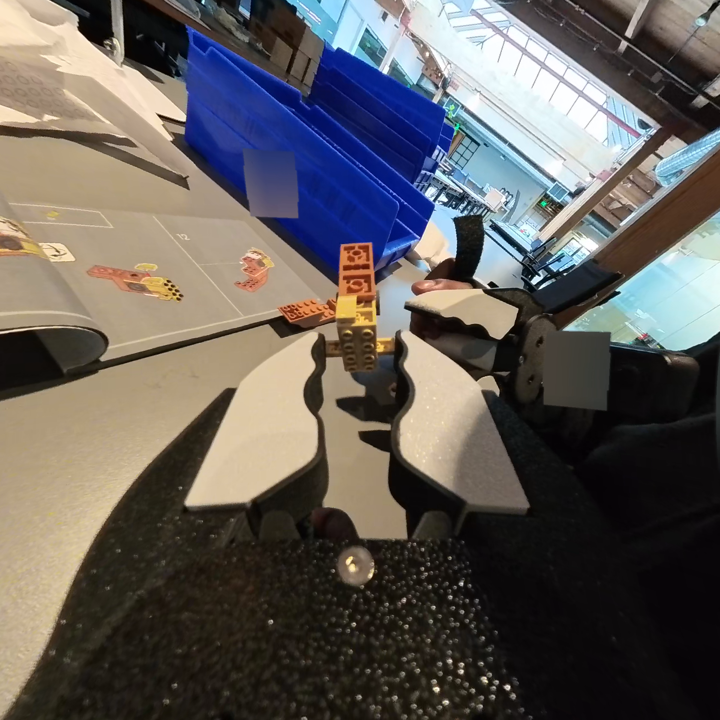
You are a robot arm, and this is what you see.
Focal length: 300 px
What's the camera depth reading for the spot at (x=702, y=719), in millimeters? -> 158 millimeters or so.
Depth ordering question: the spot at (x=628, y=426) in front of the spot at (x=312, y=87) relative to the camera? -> yes
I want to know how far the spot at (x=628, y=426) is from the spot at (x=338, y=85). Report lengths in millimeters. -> About 754 millimeters, straight-line.
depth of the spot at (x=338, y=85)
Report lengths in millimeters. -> About 608 millimeters from the camera.
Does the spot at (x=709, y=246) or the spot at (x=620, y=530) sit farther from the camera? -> That's the spot at (x=709, y=246).
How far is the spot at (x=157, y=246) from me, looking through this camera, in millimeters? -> Approximately 219 millimeters.
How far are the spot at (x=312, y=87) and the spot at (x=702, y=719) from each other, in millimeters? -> ~927 millimeters
